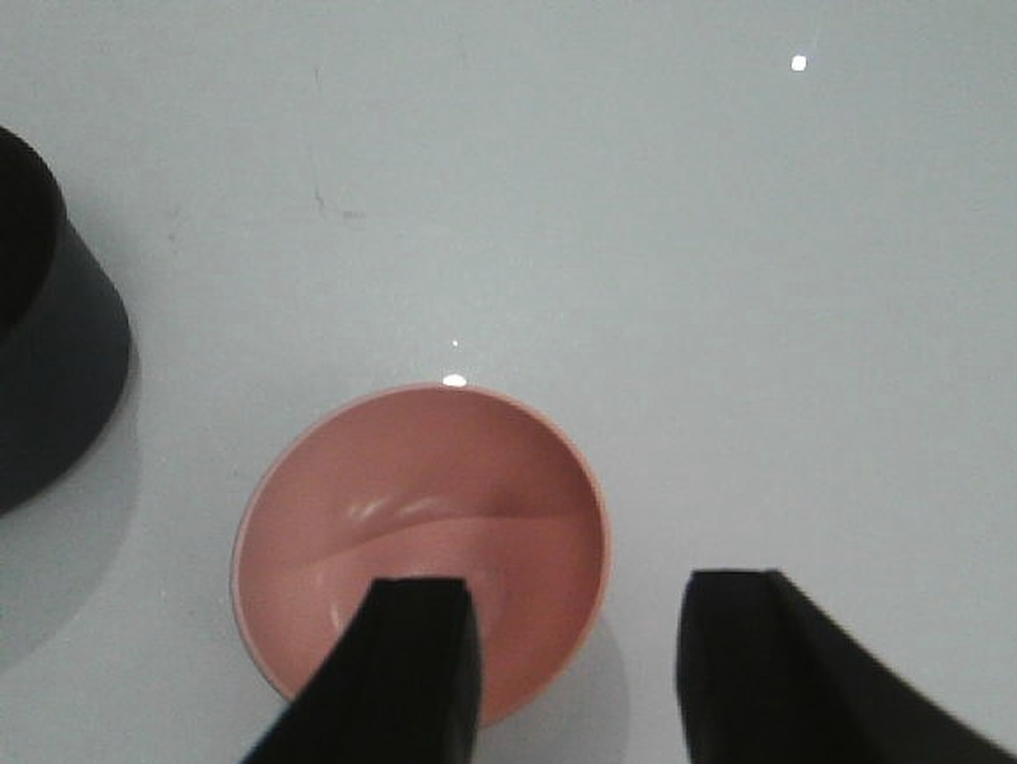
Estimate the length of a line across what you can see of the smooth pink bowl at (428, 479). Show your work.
Actual span ≈ 13.2 cm
Opposite edges: (241, 523), (608, 572)
Span in the image = √((608 − 241)² + (572 − 523)²) = 370 px
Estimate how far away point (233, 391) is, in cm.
40.9
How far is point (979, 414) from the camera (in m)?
0.411
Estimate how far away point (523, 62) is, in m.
0.532
